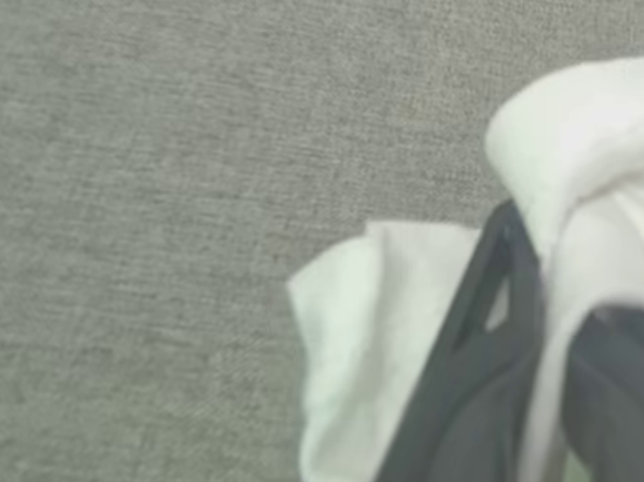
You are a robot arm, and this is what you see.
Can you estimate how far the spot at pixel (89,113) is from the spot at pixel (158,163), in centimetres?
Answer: I'd say 2.0 centimetres.
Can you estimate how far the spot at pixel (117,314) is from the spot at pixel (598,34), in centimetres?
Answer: I'd say 12.4 centimetres.
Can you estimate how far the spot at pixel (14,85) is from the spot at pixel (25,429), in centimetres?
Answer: I'd say 7.6 centimetres.
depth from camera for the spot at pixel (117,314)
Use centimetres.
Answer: Close to 15.5 centimetres.
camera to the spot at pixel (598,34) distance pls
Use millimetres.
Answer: The spot at pixel (598,34) sits about 193 millimetres away.
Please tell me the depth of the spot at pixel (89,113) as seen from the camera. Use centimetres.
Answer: About 18.3 centimetres.
